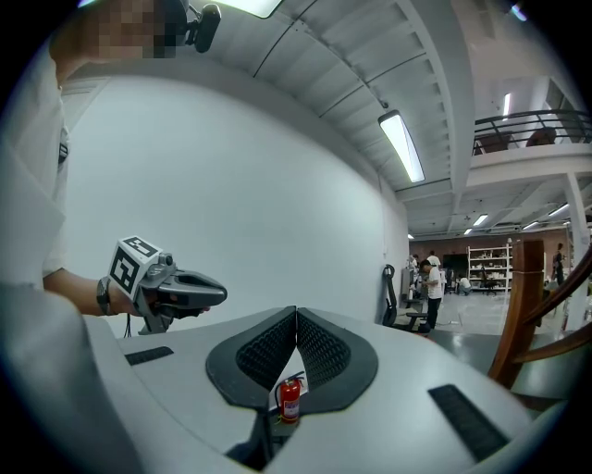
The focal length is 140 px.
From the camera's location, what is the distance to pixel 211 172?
0.579m

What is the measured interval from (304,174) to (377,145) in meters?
1.301

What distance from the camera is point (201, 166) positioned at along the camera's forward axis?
1.799 ft

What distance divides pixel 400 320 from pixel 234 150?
7.344ft

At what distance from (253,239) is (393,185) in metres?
2.847

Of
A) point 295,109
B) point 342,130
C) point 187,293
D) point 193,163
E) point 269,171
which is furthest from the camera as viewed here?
point 342,130

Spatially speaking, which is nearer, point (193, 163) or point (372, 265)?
point (193, 163)

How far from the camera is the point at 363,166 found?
1.612 meters

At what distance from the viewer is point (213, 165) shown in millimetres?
582

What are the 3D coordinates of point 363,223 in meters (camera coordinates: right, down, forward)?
(0.711, -0.150, 1.411)

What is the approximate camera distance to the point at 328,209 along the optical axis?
3.515ft

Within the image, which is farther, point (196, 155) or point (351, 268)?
point (351, 268)

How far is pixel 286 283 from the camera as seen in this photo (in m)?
0.787

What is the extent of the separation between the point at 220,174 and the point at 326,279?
0.939m

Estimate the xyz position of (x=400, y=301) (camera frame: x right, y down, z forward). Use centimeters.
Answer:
(206.9, 126.9, 225.2)

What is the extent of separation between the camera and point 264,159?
756 millimetres

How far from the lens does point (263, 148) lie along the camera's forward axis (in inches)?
29.76
